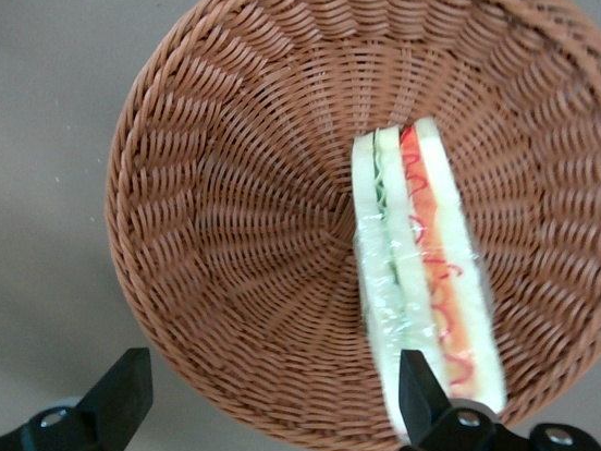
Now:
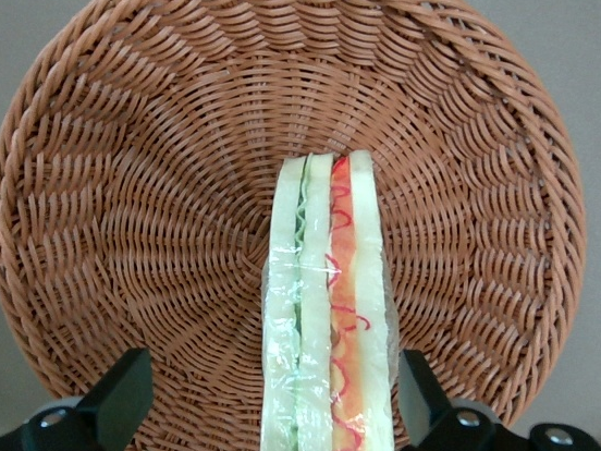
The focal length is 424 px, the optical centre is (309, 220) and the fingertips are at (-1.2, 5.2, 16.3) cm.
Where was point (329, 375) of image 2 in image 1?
[434, 318]
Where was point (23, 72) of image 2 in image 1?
[116, 100]
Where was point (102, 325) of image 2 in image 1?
[210, 312]
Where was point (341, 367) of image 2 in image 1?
[442, 310]
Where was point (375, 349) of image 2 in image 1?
[469, 291]
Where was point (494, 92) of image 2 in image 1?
[546, 40]
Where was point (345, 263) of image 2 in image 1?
[429, 220]
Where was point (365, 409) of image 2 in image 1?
[471, 342]
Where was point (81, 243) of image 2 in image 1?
[181, 242]
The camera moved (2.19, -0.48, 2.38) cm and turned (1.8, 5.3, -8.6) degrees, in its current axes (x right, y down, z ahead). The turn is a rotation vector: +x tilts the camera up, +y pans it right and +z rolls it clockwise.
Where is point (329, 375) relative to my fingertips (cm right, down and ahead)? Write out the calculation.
In image 1: (434, 318)
Lens distortion: small
Without the rotation = (434, 318) rotated by (-1.8, -5.3, 8.6) degrees = (377, 344)
Shift in x = 377 − 329 = 48 px
Pixels from centre = 377 − 309 = 68 px
Depth = (focal length × move right − pixels from centre × move ahead) ÷ shift = (424 × 2.19 − 68 × 2.38) ÷ 48 = (928.56 − 161.84) ÷ 48 = 766.72 ÷ 48 = 16.0 cm
Right of the camera = (x − centre x) × depth ÷ focal length = (329 − 309) × 16.0 ÷ 424 = 0.8 cm
Down from the camera = (y − centre y) × depth ÷ focal length = (375 − 220) × 16.0 ÷ 424 = 5.8 cm
From the fingertips = (right, down, depth) − fingertips = (0.8, 5.8, 16.0) − (-1.2, 5.2, 16.3) = (2.0, 0.6, -0.3) cm
Would the fingertips close on that exact spot? yes
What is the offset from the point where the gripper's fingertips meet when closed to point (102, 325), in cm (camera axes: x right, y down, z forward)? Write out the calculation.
In image 1: (210, 312)
Lens distortion: small
Without the rotation = (210, 312) rotated by (-1.8, -5.3, 8.6) degrees = (153, 309)
Shift in x = 153 − 102 = 51 px
Pixels from centre = 153 − 309 = -156 px
Depth = (focal length × move right − pixels from centre × move ahead) ÷ shift = (424 × 2.19 − (-156) × 2.38) ÷ 51 = (928.56 − (-371.28)) ÷ 51 = 1299.84 ÷ 51 = 25.5 cm
Right of the camera ≈ -12.6 cm
Down from the camera ≈ 6.4 cm
From the fingertips = (right, down, depth) − fingertips = (-12.6, 6.4, 25.5) − (-1.2, 5.2, 16.3) = (-11.4, 1.2, 9.2) cm
Would the fingertips close on that exact spot? no
